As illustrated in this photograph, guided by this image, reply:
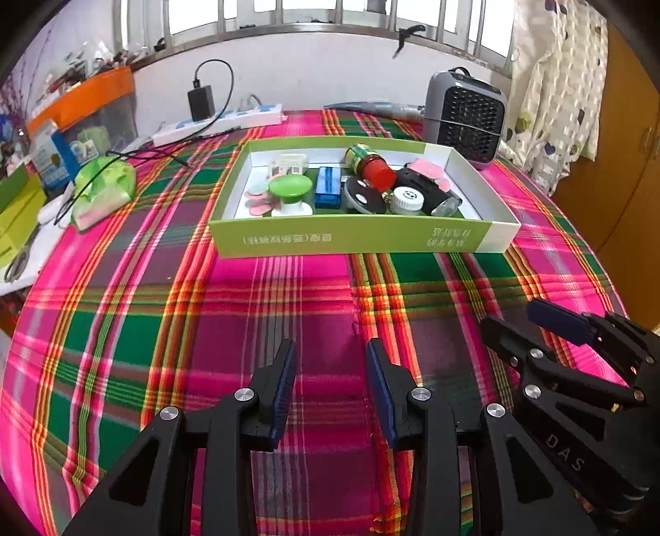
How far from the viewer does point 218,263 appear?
6.74 inches

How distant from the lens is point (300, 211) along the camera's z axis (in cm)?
19.6

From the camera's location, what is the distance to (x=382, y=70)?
1.536 feet

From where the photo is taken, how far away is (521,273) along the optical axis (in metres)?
0.175

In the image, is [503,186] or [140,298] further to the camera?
[503,186]

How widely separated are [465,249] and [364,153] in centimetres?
12.8

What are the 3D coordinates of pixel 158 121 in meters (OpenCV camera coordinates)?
(-0.445, -0.415, 0.452)

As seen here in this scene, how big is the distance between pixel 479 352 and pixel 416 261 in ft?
0.261

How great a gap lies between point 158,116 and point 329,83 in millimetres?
449

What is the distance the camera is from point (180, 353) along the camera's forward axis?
0.417ft

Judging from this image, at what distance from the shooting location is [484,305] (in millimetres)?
154

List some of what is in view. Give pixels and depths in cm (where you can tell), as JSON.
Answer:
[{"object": "red-capped bottle", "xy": [373, 164], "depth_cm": 21.2}, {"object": "blue box", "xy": [327, 187], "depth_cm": 20.3}, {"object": "charger", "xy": [201, 103], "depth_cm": 32.9}, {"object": "green bag", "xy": [105, 187]}, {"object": "black flashlight", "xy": [428, 191], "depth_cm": 20.4}, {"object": "white round cap", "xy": [407, 199], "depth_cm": 19.4}]

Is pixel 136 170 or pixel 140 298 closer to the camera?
pixel 140 298

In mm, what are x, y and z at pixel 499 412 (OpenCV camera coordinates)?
(55, 43, 60)

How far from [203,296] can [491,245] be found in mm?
224

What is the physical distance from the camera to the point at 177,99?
0.427 meters

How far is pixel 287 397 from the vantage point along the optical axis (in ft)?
0.289

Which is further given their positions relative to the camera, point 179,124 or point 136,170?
point 179,124
